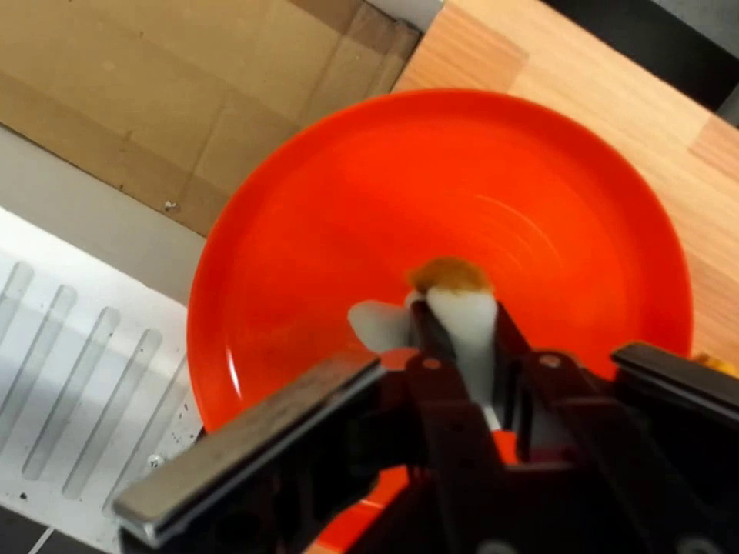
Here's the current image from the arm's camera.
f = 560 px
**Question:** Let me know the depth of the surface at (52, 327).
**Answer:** Roughly 8.9 in.

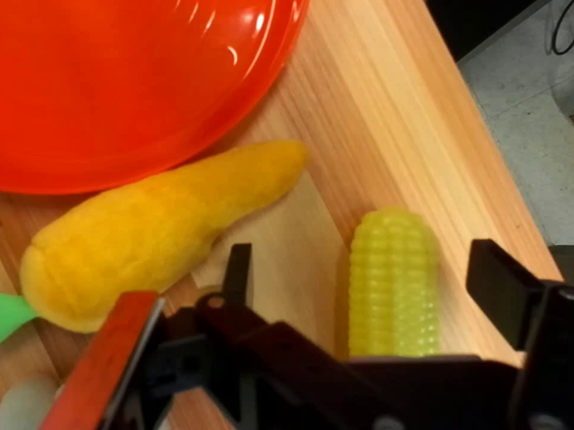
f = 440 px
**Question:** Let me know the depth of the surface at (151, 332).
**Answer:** Roughly 4.0 in.

